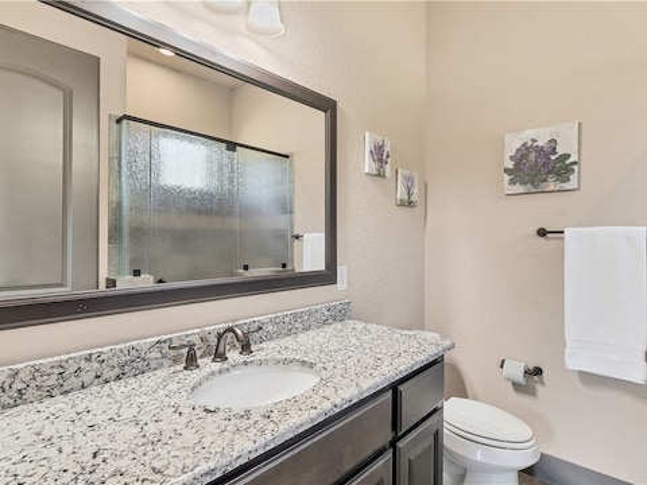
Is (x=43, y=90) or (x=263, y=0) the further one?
(x=263, y=0)

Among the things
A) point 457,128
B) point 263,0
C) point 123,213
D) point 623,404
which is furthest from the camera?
point 457,128

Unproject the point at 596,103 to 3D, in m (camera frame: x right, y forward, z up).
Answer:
(1.31, 1.74, 0.67)

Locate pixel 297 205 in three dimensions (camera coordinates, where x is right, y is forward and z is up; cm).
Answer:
(-11, 154, 16)

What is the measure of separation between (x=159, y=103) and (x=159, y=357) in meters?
0.77

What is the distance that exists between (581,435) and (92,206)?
229 cm

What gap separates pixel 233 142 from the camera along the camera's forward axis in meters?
1.31

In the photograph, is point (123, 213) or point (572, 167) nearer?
point (123, 213)

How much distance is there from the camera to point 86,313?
0.94 m

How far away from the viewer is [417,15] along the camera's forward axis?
2.22 m

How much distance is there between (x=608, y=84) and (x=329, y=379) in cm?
188

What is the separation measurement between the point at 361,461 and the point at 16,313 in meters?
0.91

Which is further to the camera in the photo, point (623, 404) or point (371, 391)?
point (623, 404)

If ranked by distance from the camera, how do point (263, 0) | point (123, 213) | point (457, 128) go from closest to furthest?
point (123, 213), point (263, 0), point (457, 128)

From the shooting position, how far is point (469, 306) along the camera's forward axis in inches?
83.6

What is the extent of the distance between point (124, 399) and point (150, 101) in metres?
0.83

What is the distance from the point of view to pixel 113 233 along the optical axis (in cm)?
100

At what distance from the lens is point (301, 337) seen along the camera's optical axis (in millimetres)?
1389

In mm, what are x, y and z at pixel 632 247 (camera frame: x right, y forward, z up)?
(1352, 1586, -20)

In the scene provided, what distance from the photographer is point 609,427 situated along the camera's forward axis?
1.70 metres

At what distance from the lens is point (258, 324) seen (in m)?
1.30

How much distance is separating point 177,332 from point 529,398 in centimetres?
182

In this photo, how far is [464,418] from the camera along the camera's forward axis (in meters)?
1.68
